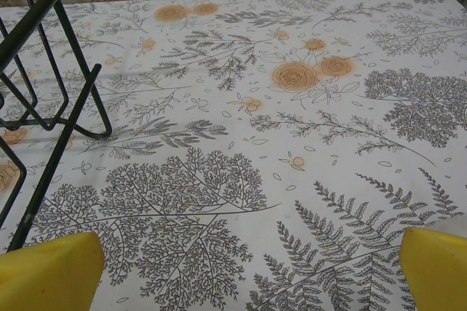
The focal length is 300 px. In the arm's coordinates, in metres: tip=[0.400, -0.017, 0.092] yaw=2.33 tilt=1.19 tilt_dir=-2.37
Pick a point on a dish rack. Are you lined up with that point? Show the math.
Dish rack: pixel (14, 39)
Spot straight below the gripper: (256, 307)
Error right in the picture ≈ -0.081 m
Error up in the picture ≈ 0.058 m
Picture right, in the arm's axes = (cos(yaw), sin(yaw)) = (cos(2.33), sin(2.33)) = (-0.688, 0.725)
Picture up, in the arm's axes = (-sin(yaw), cos(yaw)) = (-0.725, -0.688)
Move = error right * picture right + error up * picture up = -0.081 * (-0.688, 0.725) + 0.058 * (-0.725, -0.688) = (0.014, -0.099) m
Goal = tip + move = (0.400, -0.017) + (0.014, -0.099) = (0.414, -0.116) m
Distance to move = sqrt(0.014^2 + (-0.099)^2) = 0.100 m
Lined up (within 0.02 m)? 0.100 >= 0.02, so no
